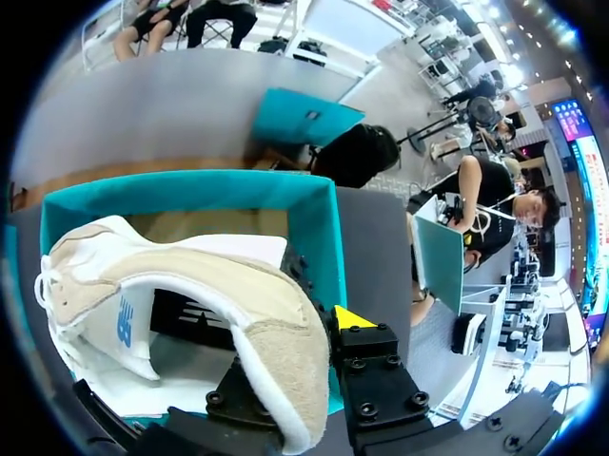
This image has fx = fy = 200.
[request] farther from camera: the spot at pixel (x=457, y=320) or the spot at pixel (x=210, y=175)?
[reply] spot at pixel (x=457, y=320)
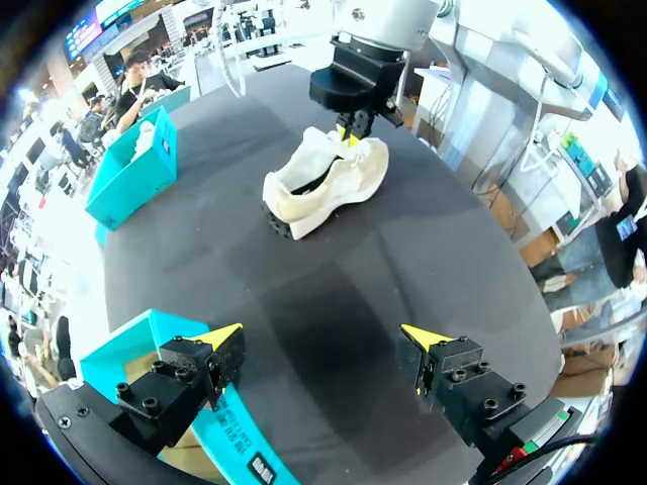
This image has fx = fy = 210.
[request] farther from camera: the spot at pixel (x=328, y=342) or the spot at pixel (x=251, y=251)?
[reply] spot at pixel (x=251, y=251)
